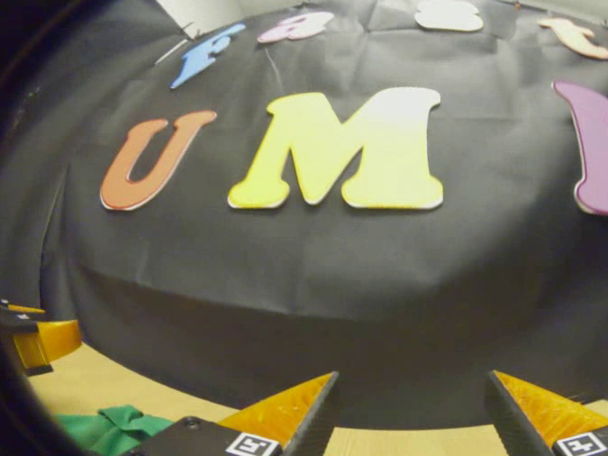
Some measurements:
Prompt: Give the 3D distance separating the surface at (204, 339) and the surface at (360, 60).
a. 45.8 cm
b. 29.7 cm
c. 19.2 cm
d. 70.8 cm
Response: d

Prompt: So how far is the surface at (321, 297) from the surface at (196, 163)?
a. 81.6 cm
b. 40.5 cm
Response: b

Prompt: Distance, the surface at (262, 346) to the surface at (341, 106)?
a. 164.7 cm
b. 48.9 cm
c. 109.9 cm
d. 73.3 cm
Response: b

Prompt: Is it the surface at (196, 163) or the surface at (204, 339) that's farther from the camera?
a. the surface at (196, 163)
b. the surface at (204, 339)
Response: a

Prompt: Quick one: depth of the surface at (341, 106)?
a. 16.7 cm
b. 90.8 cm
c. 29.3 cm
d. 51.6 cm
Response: d

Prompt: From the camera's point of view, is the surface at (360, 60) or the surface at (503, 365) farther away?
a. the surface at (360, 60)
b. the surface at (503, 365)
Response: a

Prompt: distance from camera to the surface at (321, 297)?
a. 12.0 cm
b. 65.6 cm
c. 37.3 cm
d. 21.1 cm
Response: c

